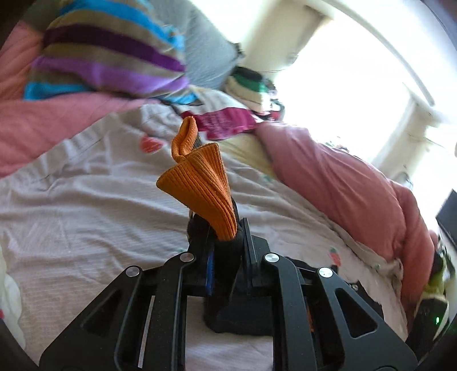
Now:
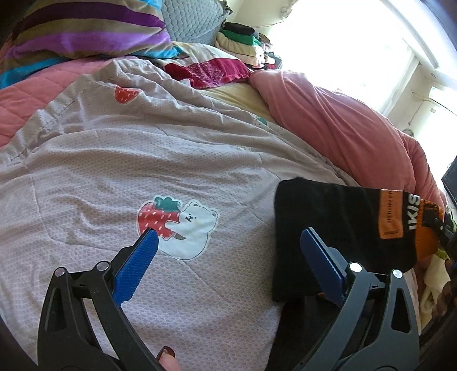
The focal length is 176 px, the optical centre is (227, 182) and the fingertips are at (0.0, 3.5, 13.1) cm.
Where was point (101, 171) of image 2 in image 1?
[129, 219]
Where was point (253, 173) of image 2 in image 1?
[258, 230]
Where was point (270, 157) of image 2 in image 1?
[273, 216]
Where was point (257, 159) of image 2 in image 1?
[262, 218]
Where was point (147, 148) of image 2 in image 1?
[171, 204]
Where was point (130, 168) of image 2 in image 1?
[155, 220]
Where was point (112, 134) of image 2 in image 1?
[139, 185]
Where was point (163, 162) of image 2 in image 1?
[185, 218]
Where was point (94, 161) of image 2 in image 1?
[123, 209]
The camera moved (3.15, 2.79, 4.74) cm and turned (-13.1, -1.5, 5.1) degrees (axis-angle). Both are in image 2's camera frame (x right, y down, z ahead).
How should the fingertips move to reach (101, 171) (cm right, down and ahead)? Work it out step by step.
In image 1: (129, 219)
Lens distortion: too large to triangulate
Depth by eye ≈ 18.2 cm
Right of the camera ≈ -16.2 cm
Down from the camera ≈ -1.4 cm
Offset = (right, down, depth) - fingertips = (-16.2, -1.4, 18.2) - (0.0, 3.5, 13.1) = (-16.2, -4.9, 5.1) cm
Between the fingers? no
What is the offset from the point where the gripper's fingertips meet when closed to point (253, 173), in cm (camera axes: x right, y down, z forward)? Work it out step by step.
In image 1: (258, 230)
Lens distortion: too large to triangulate
Depth by eye ≈ 31.2 cm
Right of the camera ≈ 4.5 cm
Down from the camera ≈ -1.7 cm
Offset = (right, down, depth) - fingertips = (4.5, -1.7, 31.2) - (0.0, 3.5, 13.1) = (4.5, -5.2, 18.1) cm
Between the fingers? no
